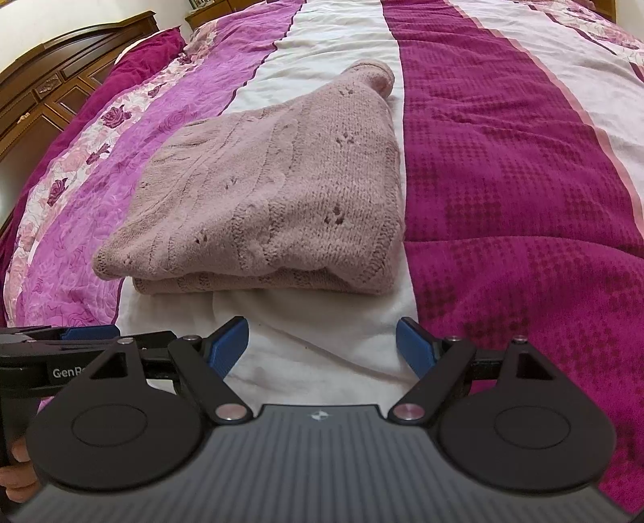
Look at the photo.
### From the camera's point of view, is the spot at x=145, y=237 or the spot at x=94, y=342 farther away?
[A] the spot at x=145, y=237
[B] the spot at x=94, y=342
A

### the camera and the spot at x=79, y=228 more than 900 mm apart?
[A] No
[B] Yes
A

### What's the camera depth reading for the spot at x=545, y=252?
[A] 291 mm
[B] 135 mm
B

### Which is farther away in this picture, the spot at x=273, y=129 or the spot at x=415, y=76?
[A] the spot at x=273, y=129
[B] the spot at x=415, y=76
B

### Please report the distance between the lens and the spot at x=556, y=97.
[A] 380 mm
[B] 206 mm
B

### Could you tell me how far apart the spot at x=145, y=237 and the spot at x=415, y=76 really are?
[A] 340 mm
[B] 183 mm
A

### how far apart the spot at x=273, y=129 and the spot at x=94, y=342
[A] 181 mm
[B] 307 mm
A

